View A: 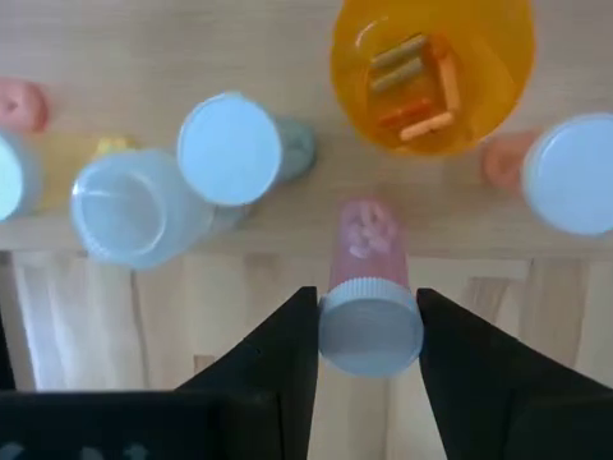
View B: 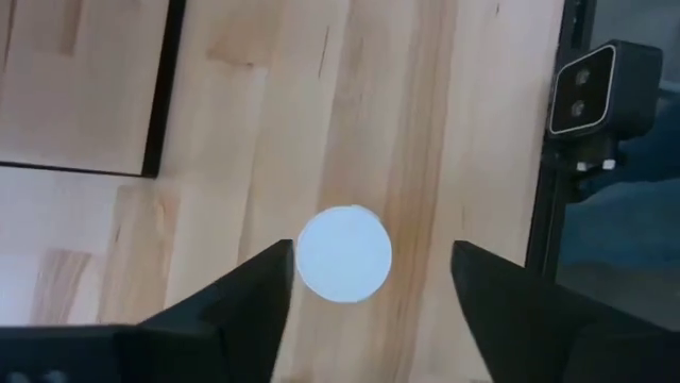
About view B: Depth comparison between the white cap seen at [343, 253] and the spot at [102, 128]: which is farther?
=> The spot at [102, 128]
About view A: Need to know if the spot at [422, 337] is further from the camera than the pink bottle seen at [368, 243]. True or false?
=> False
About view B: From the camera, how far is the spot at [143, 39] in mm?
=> Approximately 226 millimeters
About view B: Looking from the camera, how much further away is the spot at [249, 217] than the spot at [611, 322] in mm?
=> Approximately 169 millimeters
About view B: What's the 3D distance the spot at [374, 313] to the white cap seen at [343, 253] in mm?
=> Approximately 85 millimeters
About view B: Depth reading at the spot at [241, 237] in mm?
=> Approximately 227 millimeters
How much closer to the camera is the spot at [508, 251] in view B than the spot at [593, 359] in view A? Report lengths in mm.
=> 66 millimeters
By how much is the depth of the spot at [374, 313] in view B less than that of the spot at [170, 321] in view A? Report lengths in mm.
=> 132 millimeters
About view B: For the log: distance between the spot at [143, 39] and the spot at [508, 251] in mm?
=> Approximately 280 millimeters
